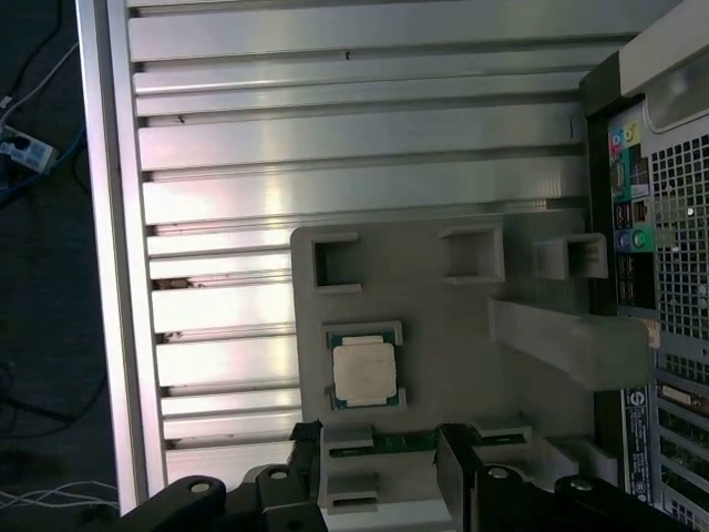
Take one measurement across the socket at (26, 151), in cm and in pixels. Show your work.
True span ≈ 7.1 cm
Endpoints: (21, 163), (33, 137)
Span in pixels = √((33 - 21)² + (163 - 137)²) = 29 px
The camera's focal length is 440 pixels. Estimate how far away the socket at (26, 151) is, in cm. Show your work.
Depth = focal length · true span / span in pixels = 440 · 7.1 / 29 = 107.7 cm
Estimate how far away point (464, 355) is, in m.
0.321
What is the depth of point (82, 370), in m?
1.114
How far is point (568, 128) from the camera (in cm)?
32.5
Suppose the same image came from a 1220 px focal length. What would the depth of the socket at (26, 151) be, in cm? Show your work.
Depth = focal length · true span / span in pixels = 1220 · 7.1 / 29 = 298.7 cm
